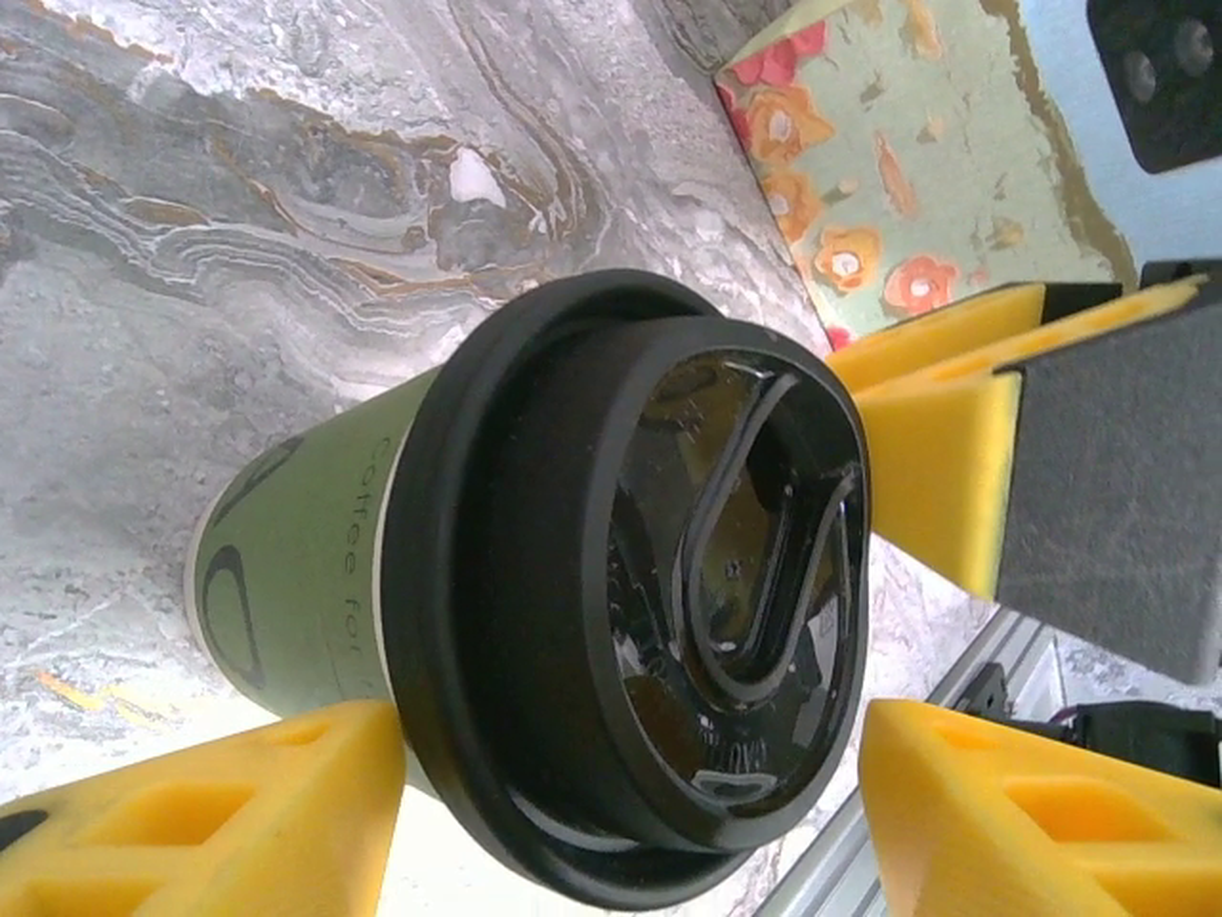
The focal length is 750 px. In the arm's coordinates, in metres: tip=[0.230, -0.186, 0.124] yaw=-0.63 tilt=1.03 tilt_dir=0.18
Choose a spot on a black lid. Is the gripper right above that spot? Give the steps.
Black lid: at (631, 511)
Going straight down, the gripper lands at: (630, 741)
Offset right in the image ≈ -0.006 m
Offset up in the image ≈ 0.027 m
Image right, in the arm's axes = (cos(yaw), sin(yaw)) = (cos(-0.63), sin(-0.63)) = (0.808, -0.589)
Image up, in the arm's axes = (-sin(yaw), cos(yaw)) = (0.589, 0.808)
Move = offset right * image right + offset up * image up = -0.006 * (0.808, -0.589) + 0.027 * (0.589, 0.808) = (0.011, 0.025) m
Goal = tip + move = (0.230, -0.186) + (0.011, 0.025) = (0.241, -0.161) m
Distance to move = sqrt(0.011^2 + 0.025^2) = 0.027 m
Lined up (within 0.02 m)? 0.027 >= 0.02, so no
